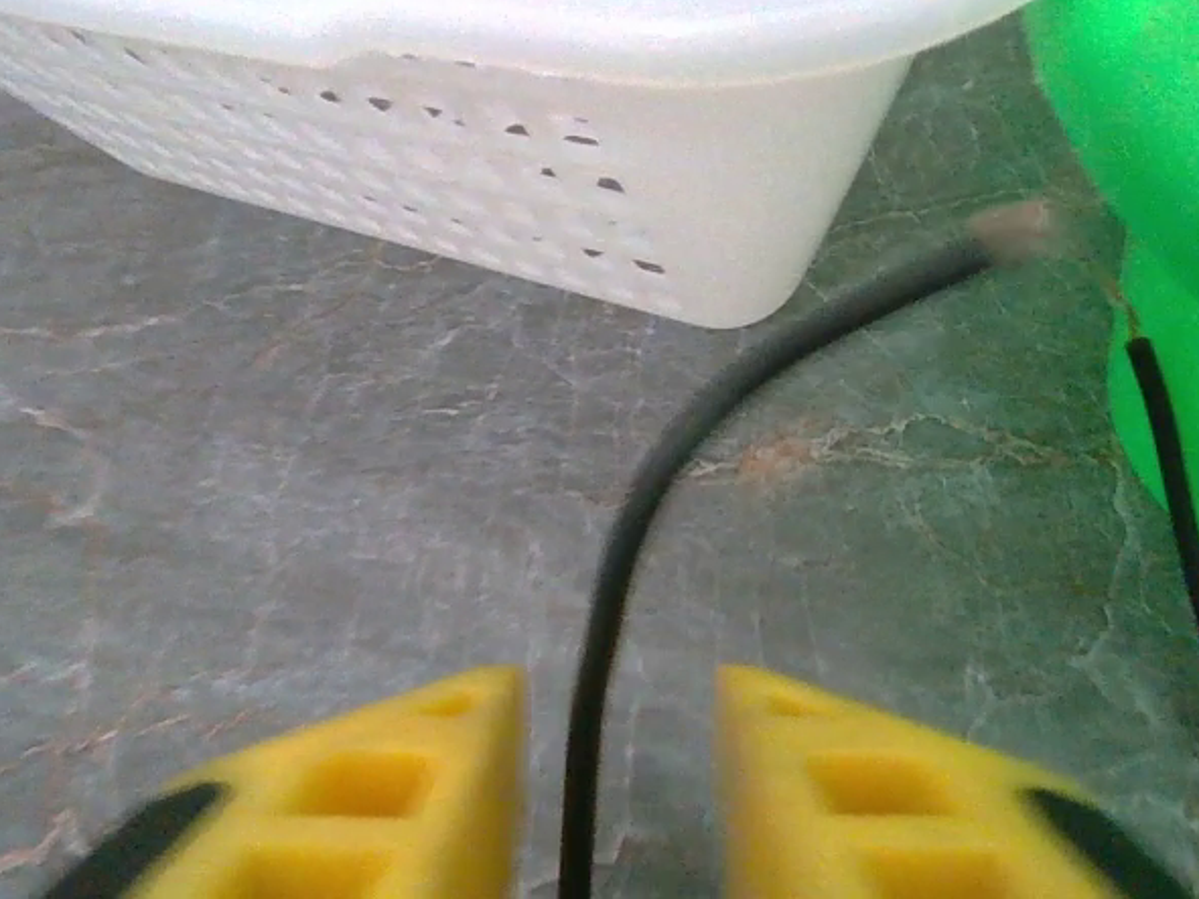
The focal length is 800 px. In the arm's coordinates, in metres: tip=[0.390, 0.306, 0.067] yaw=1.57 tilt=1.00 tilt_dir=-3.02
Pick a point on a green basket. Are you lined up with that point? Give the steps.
Green basket: at (1161, 108)
Where the gripper would land if lowered vertically: (678, 755)
Offset right in the image ~ 0.052 m
Offset up in the image ~ 0.034 m
Image right, in the arm's axes = (cos(yaw), sin(yaw)) = (cos(1.57), sin(1.57)) = (0.001, 1.000)
Image up, in the arm's axes = (-sin(yaw), cos(yaw)) = (-1.000, 0.001)
Move = offset right * image right + offset up * image up = 0.052 * (0.001, 1.000) + 0.034 * (-1.000, 0.001) = (-0.034, 0.052) m
Target = tip + move = (0.390, 0.306) + (-0.034, 0.052) = (0.356, 0.358) m
Distance to move = sqrt((-0.034)**2 + 0.052**2) = 0.062 m
Lined up (within 0.02 m)? 0.062 >= 0.02, so no
